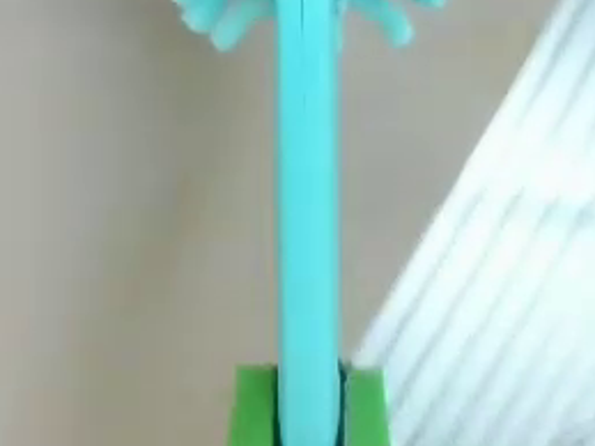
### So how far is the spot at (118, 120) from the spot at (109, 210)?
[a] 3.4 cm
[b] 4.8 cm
b

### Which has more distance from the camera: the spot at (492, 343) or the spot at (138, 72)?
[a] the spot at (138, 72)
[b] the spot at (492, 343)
b

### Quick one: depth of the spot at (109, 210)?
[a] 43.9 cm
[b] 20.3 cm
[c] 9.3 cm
a

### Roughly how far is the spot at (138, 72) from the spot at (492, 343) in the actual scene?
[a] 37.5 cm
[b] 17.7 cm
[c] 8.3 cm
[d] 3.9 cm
a

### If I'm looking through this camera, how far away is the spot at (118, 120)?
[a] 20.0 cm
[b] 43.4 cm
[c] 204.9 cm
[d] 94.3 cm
b

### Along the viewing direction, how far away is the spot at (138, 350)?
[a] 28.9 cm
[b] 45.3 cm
b

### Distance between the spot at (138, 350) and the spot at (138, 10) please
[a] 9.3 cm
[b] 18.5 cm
b

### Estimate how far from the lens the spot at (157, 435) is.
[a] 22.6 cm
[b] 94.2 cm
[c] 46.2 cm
c

